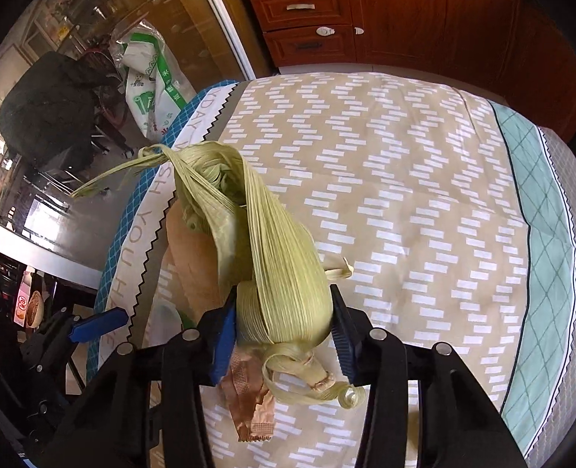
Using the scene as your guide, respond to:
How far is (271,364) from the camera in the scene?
0.298 feet

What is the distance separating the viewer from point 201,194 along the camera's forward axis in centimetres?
9.8

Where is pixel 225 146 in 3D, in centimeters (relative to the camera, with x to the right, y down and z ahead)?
(-3.3, -4.7, 11.2)

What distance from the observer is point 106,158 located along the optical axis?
1231 millimetres

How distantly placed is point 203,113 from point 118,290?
0.693 ft

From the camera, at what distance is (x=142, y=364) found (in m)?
0.06

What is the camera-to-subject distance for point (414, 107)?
0.519ft

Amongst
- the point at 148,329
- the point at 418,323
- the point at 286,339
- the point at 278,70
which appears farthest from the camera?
the point at 278,70

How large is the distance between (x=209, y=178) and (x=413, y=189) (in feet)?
0.43

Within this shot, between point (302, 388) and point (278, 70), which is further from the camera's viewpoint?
point (278, 70)

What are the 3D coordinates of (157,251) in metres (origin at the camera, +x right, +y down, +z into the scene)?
(-0.109, 0.015, 0.168)

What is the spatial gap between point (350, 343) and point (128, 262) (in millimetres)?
197

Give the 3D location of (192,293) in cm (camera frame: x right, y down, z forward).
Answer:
(-6.1, 3.8, 13.4)

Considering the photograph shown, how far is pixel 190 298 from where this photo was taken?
0.13m

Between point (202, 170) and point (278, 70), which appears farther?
point (278, 70)

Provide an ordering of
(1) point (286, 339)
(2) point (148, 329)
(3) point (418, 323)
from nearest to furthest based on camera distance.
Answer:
(1) point (286, 339) → (3) point (418, 323) → (2) point (148, 329)

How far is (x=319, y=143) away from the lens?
16.9 centimetres

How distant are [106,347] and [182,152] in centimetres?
19.8

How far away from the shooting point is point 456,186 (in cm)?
13.0

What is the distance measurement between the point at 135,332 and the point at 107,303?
0.167 ft

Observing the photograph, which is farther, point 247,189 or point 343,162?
point 343,162

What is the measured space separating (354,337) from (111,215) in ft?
4.40

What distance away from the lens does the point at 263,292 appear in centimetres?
8.6
